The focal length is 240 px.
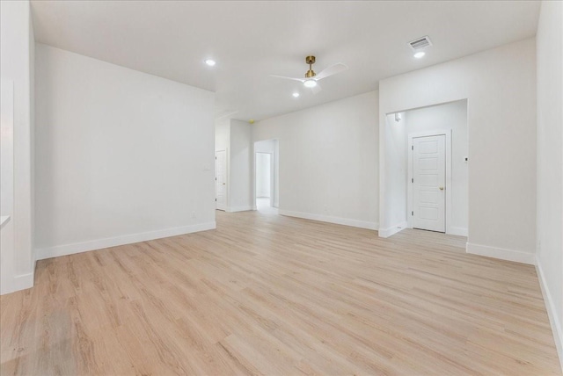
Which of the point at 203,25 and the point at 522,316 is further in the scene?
the point at 203,25

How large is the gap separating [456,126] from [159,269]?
5962mm

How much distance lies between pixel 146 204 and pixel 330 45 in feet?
13.4

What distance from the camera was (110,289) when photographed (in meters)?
2.51

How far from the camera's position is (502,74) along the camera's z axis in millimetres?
3402

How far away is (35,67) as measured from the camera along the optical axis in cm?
336

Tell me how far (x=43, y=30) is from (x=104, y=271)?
3215 millimetres

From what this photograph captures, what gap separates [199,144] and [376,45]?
12.3 feet

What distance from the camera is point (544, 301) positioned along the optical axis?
225cm

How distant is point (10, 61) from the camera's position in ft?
8.31

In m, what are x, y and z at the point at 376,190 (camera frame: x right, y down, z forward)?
(2.12, 0.05, 5.35)

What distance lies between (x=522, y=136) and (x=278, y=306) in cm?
392

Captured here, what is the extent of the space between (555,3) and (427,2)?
1053 millimetres

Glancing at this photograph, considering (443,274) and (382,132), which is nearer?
(443,274)

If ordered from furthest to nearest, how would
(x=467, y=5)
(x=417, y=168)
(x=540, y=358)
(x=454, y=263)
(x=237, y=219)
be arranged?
(x=237, y=219) → (x=417, y=168) → (x=454, y=263) → (x=467, y=5) → (x=540, y=358)

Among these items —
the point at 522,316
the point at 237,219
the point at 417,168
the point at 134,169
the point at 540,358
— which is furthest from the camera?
the point at 237,219

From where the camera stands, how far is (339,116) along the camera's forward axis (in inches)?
233

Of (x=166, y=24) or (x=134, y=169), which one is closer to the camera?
(x=166, y=24)

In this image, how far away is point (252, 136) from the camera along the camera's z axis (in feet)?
27.0

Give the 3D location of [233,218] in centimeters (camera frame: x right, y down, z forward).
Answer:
(-135, 85, 670)

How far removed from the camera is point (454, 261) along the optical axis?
335cm

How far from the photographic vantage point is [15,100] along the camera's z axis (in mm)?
2539

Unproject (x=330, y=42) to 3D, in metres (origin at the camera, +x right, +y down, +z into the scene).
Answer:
(0.68, -2.02, 3.31)
